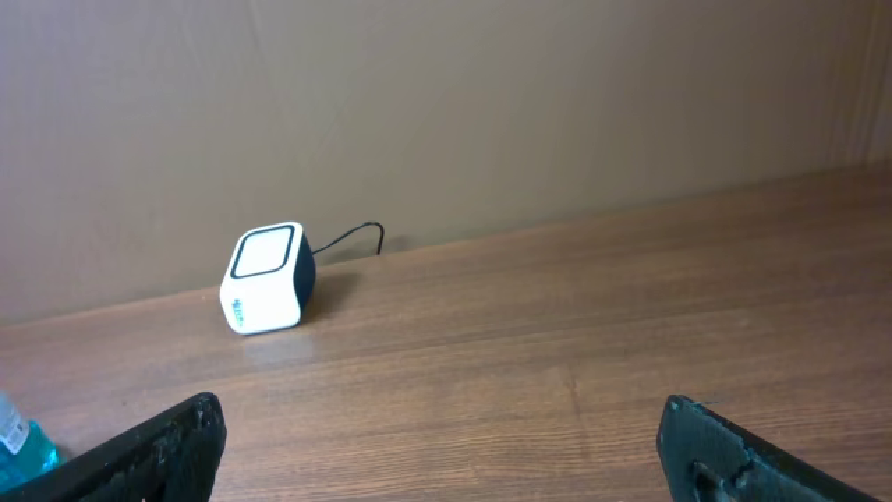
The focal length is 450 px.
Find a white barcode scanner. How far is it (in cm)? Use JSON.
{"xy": [271, 274], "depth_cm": 50.9}
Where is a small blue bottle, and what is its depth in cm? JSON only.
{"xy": [29, 453], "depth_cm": 37.0}
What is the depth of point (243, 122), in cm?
59.5
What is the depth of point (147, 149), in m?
0.616
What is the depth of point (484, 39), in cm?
54.2
